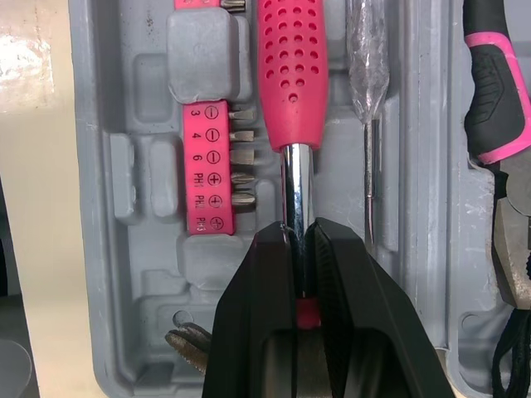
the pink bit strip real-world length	5 centimeters.
